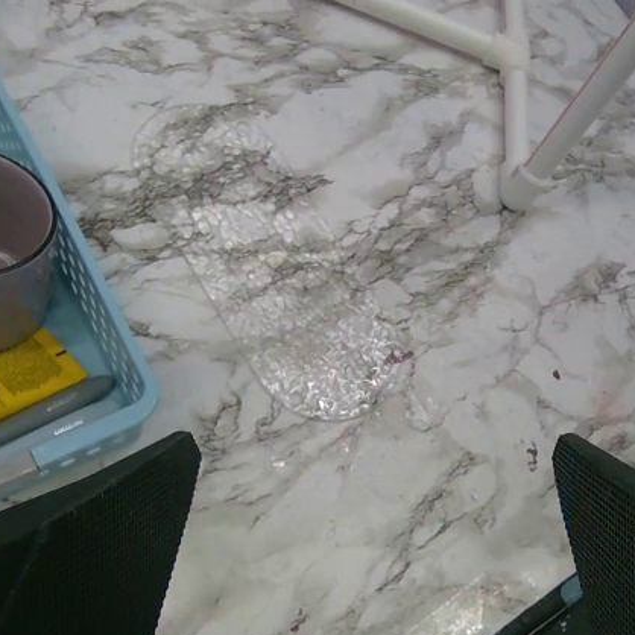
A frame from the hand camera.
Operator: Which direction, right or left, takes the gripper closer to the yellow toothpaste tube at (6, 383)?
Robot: Left.
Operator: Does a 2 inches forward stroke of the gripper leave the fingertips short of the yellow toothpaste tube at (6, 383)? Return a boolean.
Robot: True
